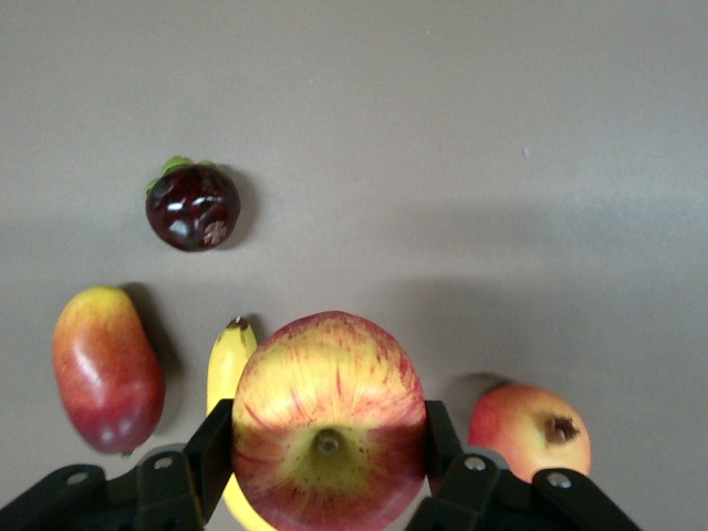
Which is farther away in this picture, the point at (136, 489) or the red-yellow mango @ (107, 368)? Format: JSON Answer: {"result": "red-yellow mango @ (107, 368)"}
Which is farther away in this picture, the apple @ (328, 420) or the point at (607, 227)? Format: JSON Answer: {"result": "point at (607, 227)"}
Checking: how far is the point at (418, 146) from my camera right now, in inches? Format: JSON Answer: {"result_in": 12.2}
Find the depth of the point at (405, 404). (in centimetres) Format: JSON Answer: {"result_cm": 13.4}
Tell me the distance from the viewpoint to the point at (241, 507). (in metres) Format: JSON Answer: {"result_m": 0.306}
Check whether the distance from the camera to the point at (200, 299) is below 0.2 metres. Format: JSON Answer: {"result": false}
